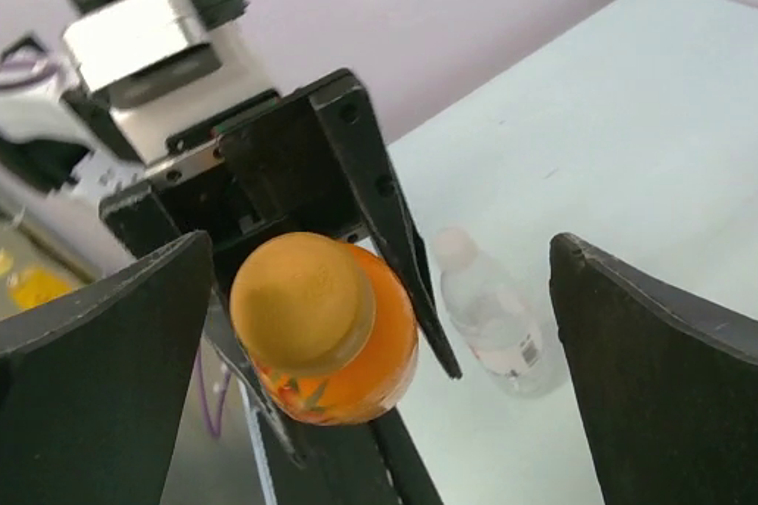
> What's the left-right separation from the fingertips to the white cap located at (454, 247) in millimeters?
right 54 mm
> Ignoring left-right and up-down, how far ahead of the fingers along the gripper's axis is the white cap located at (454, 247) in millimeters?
roughly 148 mm
